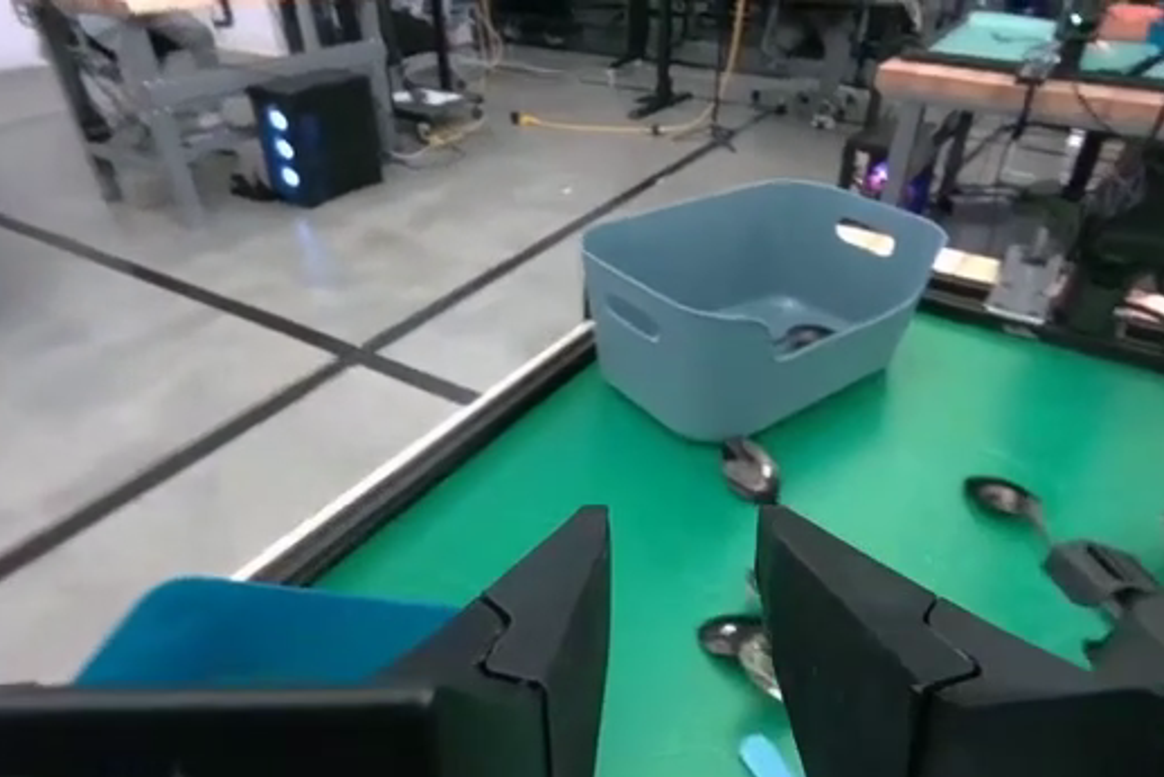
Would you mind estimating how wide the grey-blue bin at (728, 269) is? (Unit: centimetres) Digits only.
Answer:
27.9
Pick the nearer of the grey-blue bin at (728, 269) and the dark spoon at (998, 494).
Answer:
dark spoon
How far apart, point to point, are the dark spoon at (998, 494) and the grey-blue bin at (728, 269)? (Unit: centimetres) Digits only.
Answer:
30.4
